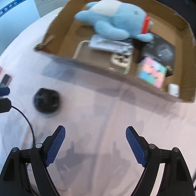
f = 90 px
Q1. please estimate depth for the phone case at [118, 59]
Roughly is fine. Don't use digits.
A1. Two hundred twenty-seven millimetres

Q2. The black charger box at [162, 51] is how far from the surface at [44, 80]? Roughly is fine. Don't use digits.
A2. Three hundred sixty-eight millimetres

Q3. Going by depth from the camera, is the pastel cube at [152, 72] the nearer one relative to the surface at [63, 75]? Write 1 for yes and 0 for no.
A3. 1

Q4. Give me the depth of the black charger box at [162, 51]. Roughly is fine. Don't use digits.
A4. One hundred eighty millimetres

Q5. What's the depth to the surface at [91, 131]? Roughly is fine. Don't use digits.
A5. Two hundred twenty-seven millimetres

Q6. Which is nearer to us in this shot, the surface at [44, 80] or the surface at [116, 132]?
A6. The surface at [116, 132]

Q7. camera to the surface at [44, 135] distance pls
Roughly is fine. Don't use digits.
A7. Two hundred eighteen millimetres

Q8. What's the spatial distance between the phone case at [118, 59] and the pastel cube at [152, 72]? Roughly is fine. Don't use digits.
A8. Ninety-five millimetres

